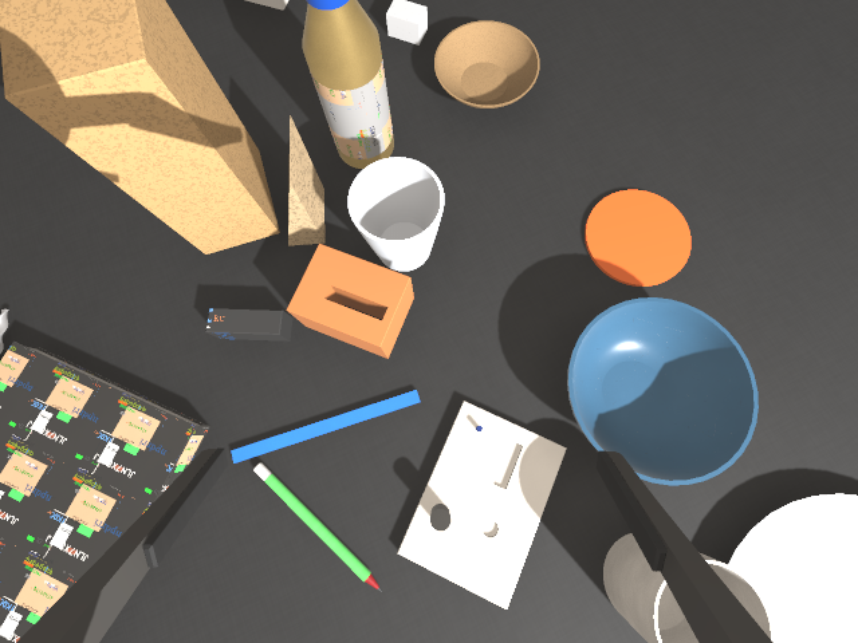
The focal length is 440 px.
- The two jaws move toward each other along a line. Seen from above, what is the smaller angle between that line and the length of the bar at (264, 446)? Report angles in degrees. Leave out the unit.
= 18
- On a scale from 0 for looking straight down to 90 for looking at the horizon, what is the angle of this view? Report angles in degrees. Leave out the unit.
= 14
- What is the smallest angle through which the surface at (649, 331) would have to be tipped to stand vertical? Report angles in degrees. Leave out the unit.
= 39
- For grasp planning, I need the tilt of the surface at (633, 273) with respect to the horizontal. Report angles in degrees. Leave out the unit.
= 0
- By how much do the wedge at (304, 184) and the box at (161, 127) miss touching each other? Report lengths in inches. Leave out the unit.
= 0.3
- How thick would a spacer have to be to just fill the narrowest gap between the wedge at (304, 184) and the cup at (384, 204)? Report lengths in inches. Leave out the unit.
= 1.4
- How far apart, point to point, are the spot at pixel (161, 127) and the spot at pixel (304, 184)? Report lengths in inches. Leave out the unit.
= 4.0
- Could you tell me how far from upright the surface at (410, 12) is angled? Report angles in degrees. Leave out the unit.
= 90
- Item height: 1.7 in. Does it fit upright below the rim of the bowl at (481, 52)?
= no
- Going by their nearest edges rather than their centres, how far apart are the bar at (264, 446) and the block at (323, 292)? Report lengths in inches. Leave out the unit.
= 1.2
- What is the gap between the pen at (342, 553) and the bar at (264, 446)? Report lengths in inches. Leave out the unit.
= 0.2
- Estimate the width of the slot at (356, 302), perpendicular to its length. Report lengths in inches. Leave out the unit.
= 0.4
